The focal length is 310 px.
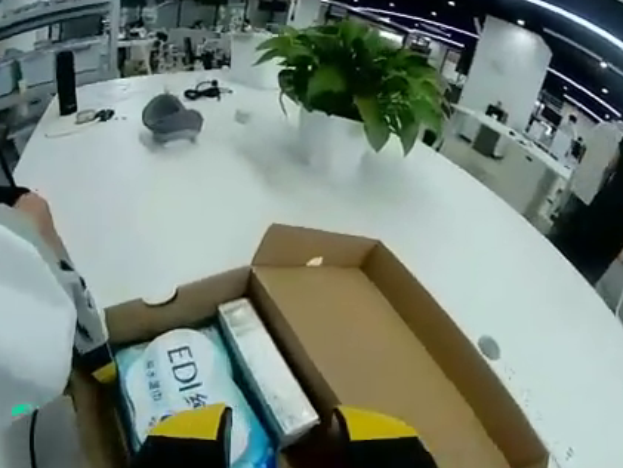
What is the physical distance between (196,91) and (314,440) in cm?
101.0

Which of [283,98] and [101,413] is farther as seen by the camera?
[283,98]

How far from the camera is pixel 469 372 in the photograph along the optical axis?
0.800ft

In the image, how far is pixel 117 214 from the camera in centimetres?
39.4

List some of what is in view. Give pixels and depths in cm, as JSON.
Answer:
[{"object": "potted plant", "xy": [355, 77], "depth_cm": 47.9}, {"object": "white table", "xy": [204, 196], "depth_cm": 46.9}]

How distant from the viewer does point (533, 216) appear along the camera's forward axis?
2.51 m

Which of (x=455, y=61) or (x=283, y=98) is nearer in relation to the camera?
(x=283, y=98)

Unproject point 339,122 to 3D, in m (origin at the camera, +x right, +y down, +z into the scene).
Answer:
(0.054, -0.202, 0.540)

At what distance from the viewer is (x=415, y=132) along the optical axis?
0.57 m

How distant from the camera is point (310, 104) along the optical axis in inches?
20.76

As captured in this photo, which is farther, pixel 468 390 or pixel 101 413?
pixel 468 390

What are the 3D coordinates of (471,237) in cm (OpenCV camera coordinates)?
(32.2, 0.0, 57.1)

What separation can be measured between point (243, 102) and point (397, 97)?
0.61 m

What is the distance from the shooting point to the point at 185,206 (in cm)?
43.9

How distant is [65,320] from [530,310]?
0.61 metres

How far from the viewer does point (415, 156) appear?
0.87 metres

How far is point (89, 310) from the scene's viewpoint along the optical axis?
141 millimetres

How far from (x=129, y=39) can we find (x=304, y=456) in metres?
6.01
